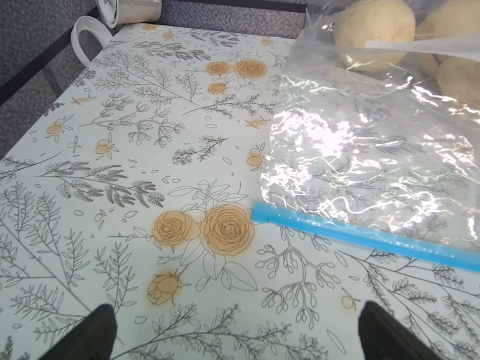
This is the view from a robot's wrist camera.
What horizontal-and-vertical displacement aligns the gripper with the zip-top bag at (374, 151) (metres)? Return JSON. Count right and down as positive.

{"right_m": 0.103, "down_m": -0.018}

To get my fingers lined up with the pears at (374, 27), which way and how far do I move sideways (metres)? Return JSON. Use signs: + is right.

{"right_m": 0.145}

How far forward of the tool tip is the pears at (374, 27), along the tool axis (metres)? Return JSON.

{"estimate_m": 0.231}

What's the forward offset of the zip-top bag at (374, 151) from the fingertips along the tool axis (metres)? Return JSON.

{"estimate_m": 0.108}

